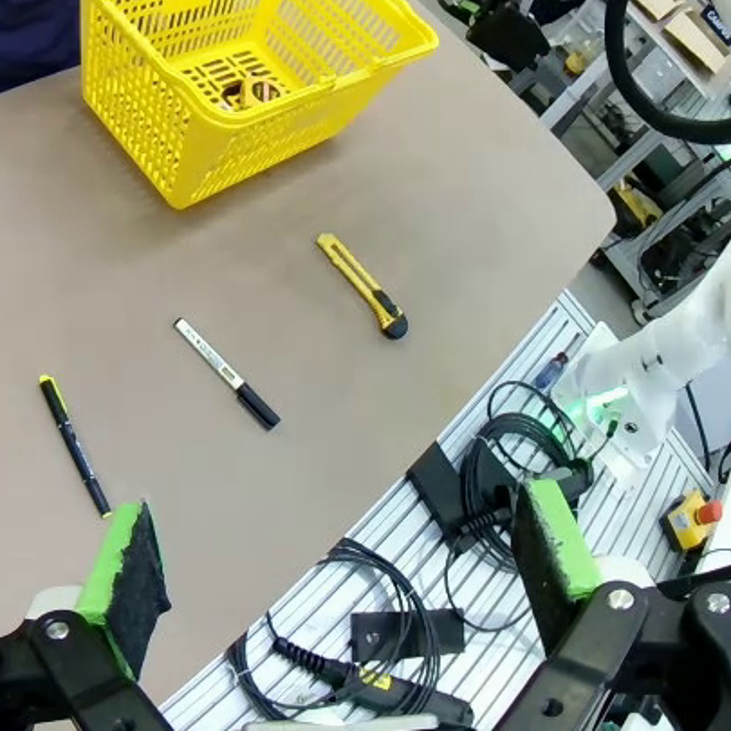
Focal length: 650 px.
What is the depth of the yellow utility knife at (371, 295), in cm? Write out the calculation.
Physical size ≈ 14.5 cm
Endpoints: (325, 233), (402, 336)
Apparent size = √((402 - 325)² + (336 - 233)²) = 129 px
Depth = focal length · physical size / apparent size = 650 · 14.5 / 129 = 73.1 cm
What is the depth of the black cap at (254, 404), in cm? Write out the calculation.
Physical size ≈ 4.9 cm
Endpoints: (238, 388), (275, 425)
Apparent size = √((275 - 238)² + (425 - 388)²) = 52 px
Depth = focal length · physical size / apparent size = 650 · 4.9 / 52 = 61.3 cm
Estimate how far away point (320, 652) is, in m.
0.660
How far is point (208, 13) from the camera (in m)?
0.747
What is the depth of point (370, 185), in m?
0.823
